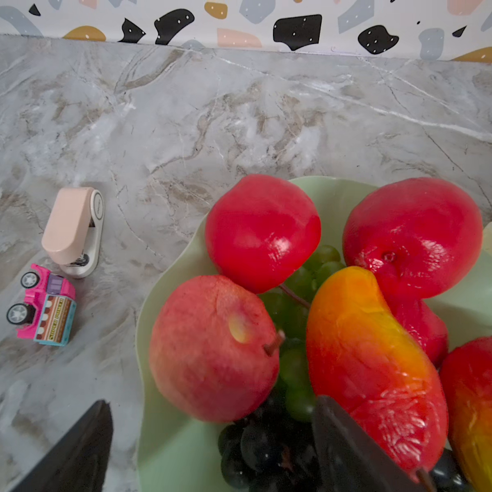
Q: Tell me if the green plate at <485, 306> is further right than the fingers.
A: yes
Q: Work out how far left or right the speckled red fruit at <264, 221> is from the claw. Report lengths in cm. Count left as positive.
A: -2.4
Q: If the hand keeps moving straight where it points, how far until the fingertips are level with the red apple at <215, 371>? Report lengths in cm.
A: 1.7
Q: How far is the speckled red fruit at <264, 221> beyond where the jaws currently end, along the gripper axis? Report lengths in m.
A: 0.056
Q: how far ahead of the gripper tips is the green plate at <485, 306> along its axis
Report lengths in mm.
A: 70
